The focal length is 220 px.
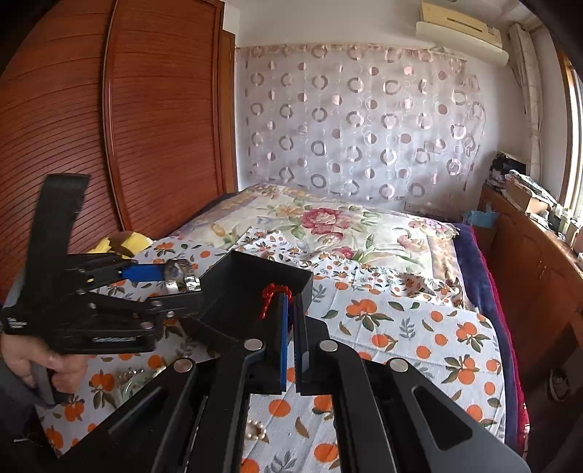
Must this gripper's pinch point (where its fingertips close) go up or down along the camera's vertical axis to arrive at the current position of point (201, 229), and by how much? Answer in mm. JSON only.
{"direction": "up", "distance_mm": 106}

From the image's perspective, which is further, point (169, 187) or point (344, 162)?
point (344, 162)

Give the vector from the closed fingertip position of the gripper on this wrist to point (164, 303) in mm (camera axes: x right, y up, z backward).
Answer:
(-92, -6, -12)

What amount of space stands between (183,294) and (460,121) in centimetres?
218.9

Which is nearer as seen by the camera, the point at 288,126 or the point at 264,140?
the point at 288,126

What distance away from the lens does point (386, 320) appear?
27.5 centimetres

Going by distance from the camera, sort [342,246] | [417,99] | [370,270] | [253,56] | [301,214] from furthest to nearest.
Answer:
[253,56] → [417,99] → [301,214] → [342,246] → [370,270]

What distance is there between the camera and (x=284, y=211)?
1245 mm

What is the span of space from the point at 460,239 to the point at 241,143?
2.173 metres

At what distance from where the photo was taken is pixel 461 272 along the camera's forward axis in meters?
0.772

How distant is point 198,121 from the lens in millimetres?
1040

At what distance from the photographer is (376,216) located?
3.949ft

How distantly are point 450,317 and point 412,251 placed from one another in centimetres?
71.7

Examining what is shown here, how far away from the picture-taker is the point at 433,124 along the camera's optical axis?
141.4 centimetres

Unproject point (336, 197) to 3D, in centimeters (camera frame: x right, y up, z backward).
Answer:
(44.9, 46.8, -212.5)

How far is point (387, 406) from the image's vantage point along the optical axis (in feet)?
0.186

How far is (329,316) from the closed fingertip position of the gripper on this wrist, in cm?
17.7

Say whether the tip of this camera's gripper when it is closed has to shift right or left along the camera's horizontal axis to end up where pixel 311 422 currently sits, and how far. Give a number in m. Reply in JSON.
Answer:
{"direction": "right", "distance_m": 0.019}

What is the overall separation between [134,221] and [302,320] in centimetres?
102.5

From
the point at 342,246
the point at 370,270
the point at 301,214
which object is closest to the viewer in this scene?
the point at 370,270

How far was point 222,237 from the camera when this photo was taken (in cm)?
93.9

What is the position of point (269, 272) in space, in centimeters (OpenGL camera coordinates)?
(-2.8, -3.7, -30.3)

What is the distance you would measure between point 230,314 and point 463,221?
183.5 centimetres

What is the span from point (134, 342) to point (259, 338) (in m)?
0.087

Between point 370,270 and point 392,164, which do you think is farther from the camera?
point 392,164

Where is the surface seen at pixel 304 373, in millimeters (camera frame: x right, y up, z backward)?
(5, -46, -71)

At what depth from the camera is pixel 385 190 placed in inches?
75.04
